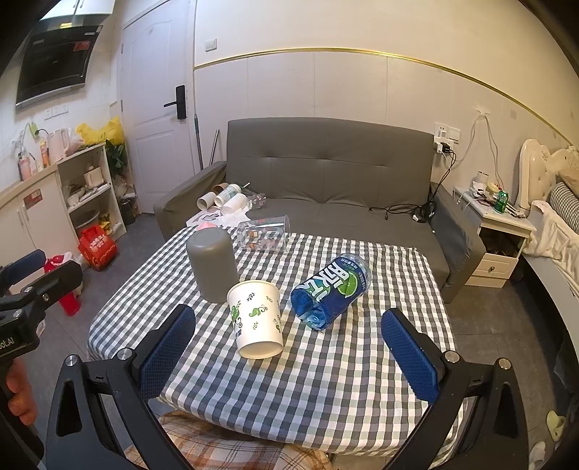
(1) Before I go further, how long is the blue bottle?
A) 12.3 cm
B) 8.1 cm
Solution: A
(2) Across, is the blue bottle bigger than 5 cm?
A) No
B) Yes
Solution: B
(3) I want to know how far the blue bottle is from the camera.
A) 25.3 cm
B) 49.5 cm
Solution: A
